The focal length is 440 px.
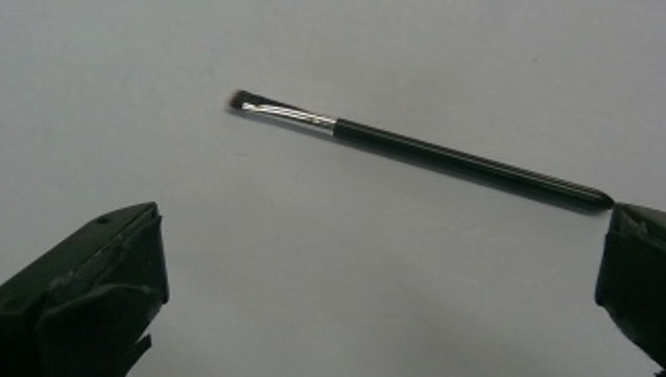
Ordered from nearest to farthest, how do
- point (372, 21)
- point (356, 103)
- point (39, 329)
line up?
point (39, 329), point (356, 103), point (372, 21)

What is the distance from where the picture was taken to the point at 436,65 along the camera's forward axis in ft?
0.621

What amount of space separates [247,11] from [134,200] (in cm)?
10.6

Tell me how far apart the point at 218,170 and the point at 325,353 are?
8.2 centimetres

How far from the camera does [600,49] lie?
18.7cm

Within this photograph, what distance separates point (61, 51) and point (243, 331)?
0.540 ft

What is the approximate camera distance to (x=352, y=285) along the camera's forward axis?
0.491 ft

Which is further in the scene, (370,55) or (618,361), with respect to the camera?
(370,55)

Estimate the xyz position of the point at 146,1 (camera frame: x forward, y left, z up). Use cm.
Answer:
(22.3, 9.4, 9.4)

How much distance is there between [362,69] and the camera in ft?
0.630

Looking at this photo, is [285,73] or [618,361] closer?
[618,361]

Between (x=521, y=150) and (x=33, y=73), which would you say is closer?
(x=521, y=150)

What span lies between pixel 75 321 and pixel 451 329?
112 mm

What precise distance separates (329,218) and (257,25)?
0.349ft

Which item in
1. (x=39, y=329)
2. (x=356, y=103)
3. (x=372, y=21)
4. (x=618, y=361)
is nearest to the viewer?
(x=39, y=329)

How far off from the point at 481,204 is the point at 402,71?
2.69 inches

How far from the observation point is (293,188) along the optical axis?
168 millimetres

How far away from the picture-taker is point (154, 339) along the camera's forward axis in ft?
0.482

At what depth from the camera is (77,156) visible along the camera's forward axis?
18.3cm

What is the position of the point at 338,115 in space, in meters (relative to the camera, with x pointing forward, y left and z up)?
(0.182, -0.002, 0.030)

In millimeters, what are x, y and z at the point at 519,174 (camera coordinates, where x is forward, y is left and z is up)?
(159, -68, 5)

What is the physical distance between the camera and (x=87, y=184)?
17.7 cm

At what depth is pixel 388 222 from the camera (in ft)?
0.521
